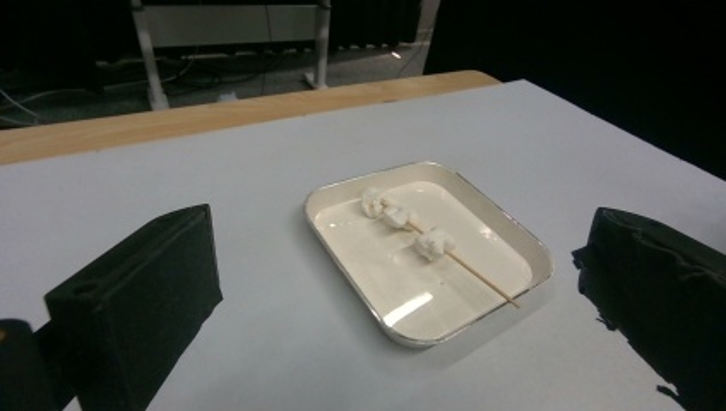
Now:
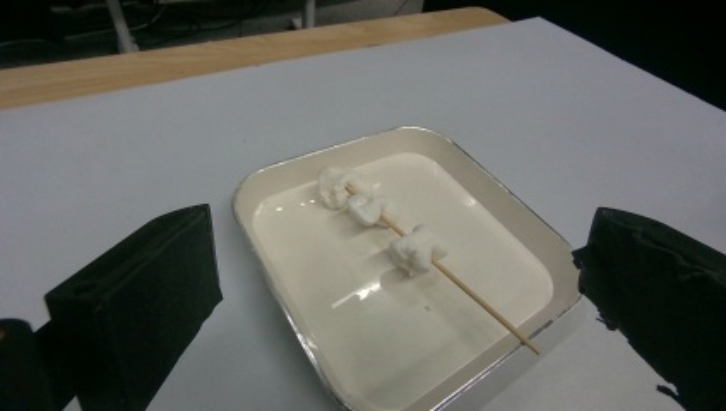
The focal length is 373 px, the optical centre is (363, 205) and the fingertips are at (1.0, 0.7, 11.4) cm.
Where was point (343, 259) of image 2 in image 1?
[381, 251]
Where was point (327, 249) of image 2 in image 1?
[369, 244]
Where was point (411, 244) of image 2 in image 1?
[430, 237]
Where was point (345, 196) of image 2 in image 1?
[380, 208]
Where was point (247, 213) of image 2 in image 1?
[312, 218]
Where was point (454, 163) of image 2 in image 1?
[457, 188]
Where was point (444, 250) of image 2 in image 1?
[453, 244]
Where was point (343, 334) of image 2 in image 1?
[384, 298]
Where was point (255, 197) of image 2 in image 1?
[317, 207]
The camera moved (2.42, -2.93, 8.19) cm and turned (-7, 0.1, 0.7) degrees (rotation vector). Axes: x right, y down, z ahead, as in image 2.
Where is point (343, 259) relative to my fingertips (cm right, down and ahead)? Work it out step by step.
In image 1: (381, 251)
Lens distortion: small
Corrected for the turn = (381, 251) rotated by (7, -0.1, -0.7) degrees = (380, 205)
Parallax in y = 205 - 259 = -54 px
Pixels from centre = 205 - 205 = 0 px
Depth = (focal length * move down - pixels from centre * move ahead) / parallax = (373 * (-2.93) - 0 * 8.19) / (-54) = (-1092.89 - 0) / (-54) = -1092.89 / (-54) = 20.2 cm
Right of the camera = (x - centre x) * depth / focal length = (343 - 363) * 20.2 / 373 = -1.1 cm
Down from the camera = (y - centre y) * depth / focal length = (259 - 205) * 20.2 / 373 = 2.9 cm
From the fingertips = (right, down, depth) - fingertips = (-1.1, 2.9, 20.2) - (1.0, 0.7, 11.4) = (-2.1, 2.2, 8.8) cm
If I closed now, would that point be between the fingertips? no
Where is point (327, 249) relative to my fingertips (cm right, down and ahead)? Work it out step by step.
In image 1: (369, 244)
Lens distortion: small
Corrected for the turn = (369, 244) rotated by (7, -0.1, -0.7) degrees = (369, 198)
Parallax in y = 198 - 249 = -51 px
Pixels from centre = 198 - 205 = -7 px
Depth = (focal length * move down - pixels from centre * move ahead) / parallax = (373 * (-2.93) - (-7) * 8.19) / (-51) = (-1092.89 - (-57.33)) / (-51) = -1035.56 / (-51) = 20.3 cm
Right of the camera = (x - centre x) * depth / focal length = (327 - 363) * 20.3 / 373 = -2.0 cm
Down from the camera = (y - centre y) * depth / focal length = (249 - 205) * 20.3 / 373 = 2.4 cm
From the fingertips = (right, down, depth) - fingertips = (-2.0, 2.4, 20.3) - (1.0, 0.7, 11.4) = (-3.0, 1.7, 8.9) cm
If I closed now, would that point be between the fingertips? no
